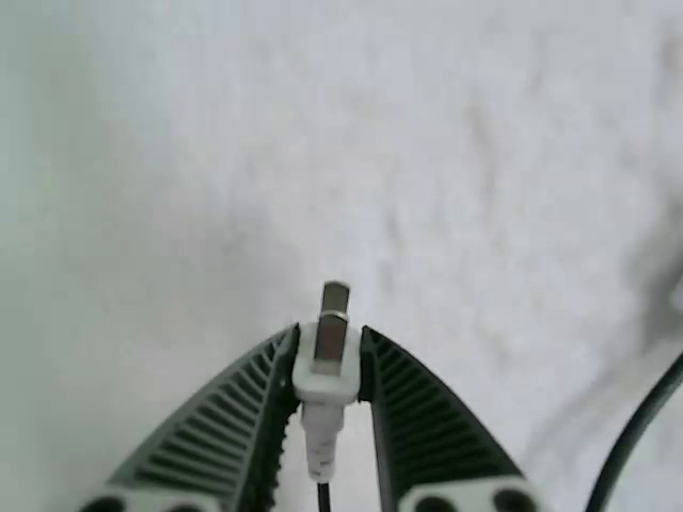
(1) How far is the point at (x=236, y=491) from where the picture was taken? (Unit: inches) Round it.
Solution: 3 inches
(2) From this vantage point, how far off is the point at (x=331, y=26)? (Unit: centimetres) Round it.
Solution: 15 centimetres
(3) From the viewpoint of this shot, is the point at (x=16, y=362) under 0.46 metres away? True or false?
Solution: True
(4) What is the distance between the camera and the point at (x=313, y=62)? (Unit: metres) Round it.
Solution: 0.16 metres
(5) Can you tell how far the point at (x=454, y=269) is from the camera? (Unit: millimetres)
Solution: 166 millimetres
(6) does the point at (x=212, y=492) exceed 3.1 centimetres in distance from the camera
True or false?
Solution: True
